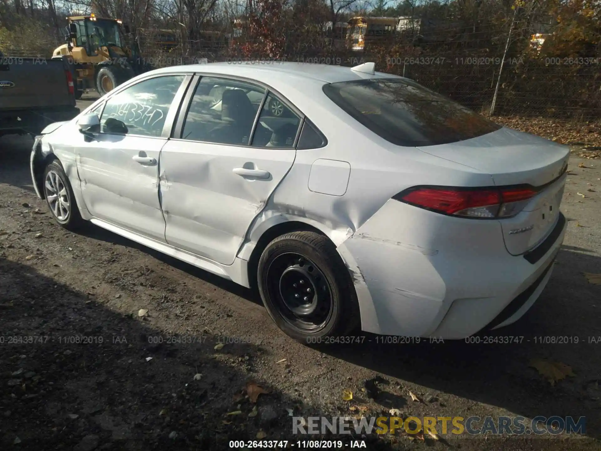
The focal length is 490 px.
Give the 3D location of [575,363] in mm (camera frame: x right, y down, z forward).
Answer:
(1677, 838, 2973)

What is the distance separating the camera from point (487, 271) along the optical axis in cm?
249

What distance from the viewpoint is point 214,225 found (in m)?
3.40

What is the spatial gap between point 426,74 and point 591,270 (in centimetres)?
1039

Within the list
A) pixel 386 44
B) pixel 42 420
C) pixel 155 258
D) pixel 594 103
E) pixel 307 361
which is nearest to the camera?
pixel 42 420

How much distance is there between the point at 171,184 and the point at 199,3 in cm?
1983

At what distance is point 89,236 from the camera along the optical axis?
4.95 meters

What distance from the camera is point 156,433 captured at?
2.40 metres

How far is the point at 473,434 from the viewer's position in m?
2.45

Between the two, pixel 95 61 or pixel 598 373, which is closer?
pixel 598 373

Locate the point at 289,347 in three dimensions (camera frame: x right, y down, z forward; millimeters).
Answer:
(-72, 790, 3162)

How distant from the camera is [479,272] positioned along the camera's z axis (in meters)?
2.48

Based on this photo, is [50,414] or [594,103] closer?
[50,414]

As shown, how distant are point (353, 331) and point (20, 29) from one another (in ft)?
105

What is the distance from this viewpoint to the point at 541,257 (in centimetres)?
275

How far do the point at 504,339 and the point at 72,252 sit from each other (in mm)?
3751

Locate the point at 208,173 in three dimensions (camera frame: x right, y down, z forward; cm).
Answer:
(-63, -36, 336)

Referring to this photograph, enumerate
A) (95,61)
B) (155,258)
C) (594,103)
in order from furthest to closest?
(95,61), (594,103), (155,258)

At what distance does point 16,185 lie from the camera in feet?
22.3

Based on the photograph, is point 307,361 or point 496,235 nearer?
point 496,235

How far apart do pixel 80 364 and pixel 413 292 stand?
6.56ft

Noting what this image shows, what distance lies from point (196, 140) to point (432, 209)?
73.0 inches

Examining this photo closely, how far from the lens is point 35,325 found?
331 cm
